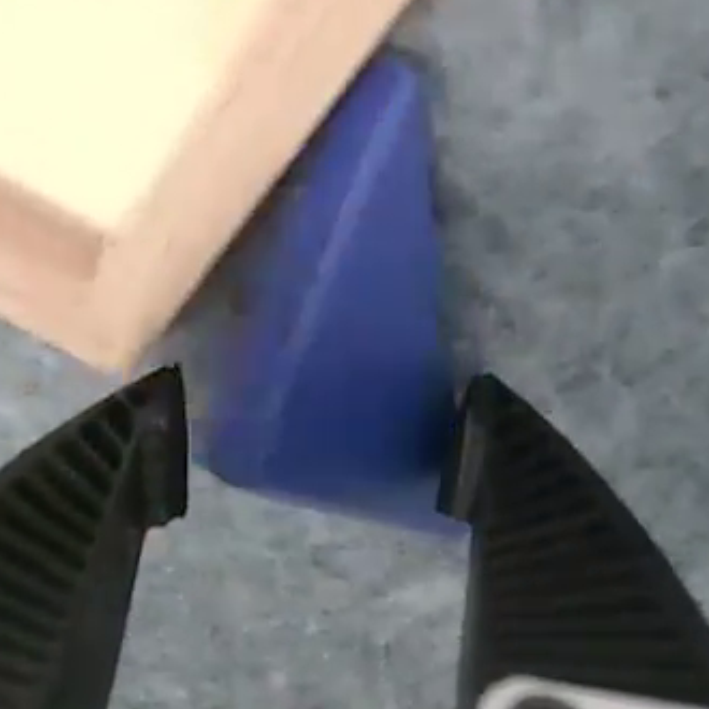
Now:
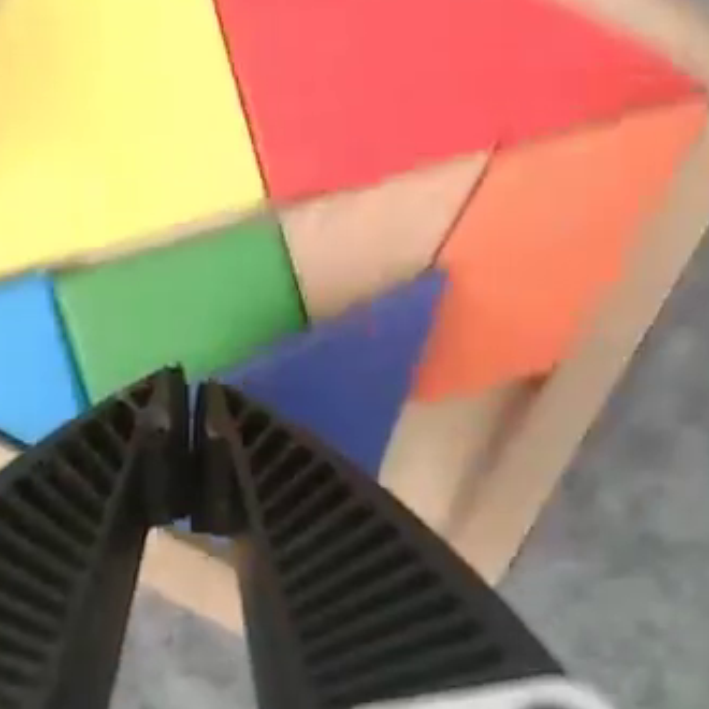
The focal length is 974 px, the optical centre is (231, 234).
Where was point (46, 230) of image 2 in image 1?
out of view
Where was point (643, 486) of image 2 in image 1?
[505, 93]
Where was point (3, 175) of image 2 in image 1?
out of view
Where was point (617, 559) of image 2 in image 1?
[450, 194]
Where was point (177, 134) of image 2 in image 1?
out of view
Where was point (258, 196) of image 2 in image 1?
out of view
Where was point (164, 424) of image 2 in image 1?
on the gripper
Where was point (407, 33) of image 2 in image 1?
out of view
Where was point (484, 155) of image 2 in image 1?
out of view
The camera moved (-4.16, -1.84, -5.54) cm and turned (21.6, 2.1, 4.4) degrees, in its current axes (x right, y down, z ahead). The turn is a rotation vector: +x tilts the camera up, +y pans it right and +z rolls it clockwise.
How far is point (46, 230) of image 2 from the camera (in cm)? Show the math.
Same point in image 1: out of view, so can't triangulate
Depth by eye ≈ 14.7 cm
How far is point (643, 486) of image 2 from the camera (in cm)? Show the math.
Same point in image 1: (505, 93)
Lens distortion: small
With the camera's turn undone = (505, 93) rotated by (-21.6, -2.1, -4.4) degrees = (473, 445)
Shift in x = 473 − 643 = -170 px
Pixels from centre = 473 − 231 = 242 px
Depth = (focal length × move right − pixels from centre × move ahead) ÷ shift = (974 × (-4.16) − 242 × (-5.54)) ÷ (-170) = (-4051.84 − (-1340.68)) ÷ (-170) = -2711.16 ÷ (-170) = 15.9 cm
